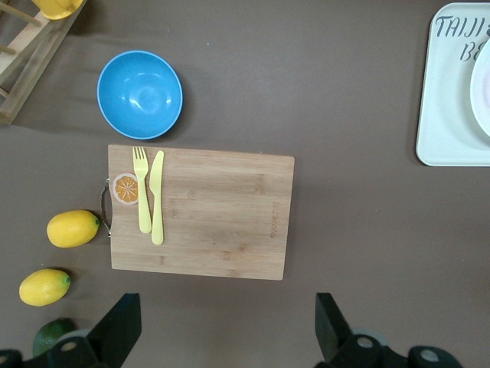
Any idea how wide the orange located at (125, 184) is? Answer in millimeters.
Looks like 45 millimeters.
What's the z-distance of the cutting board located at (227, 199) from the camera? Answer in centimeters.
Somewhere near 53.7 centimeters.
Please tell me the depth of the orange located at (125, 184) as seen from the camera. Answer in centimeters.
About 52.8 centimeters from the camera.
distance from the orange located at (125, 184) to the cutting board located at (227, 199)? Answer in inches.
It's about 7.2 inches.
